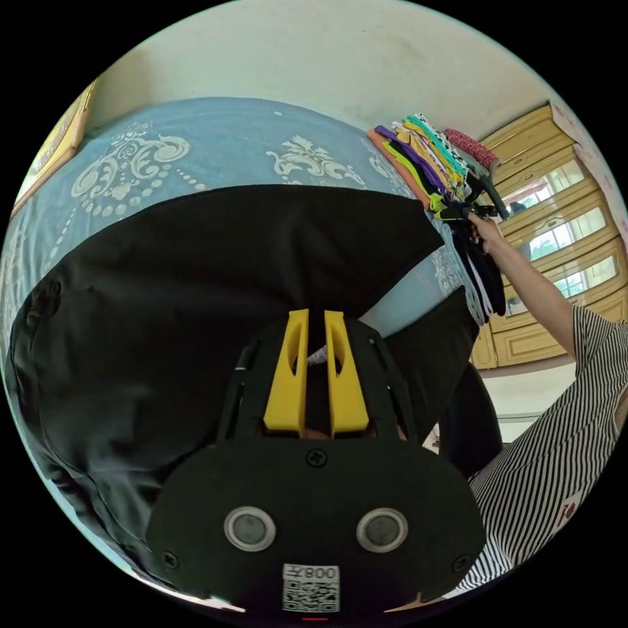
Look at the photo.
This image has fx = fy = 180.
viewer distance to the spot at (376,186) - 59.1 centimeters
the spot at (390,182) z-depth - 67.6 centimeters
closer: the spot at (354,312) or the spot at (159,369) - the spot at (159,369)
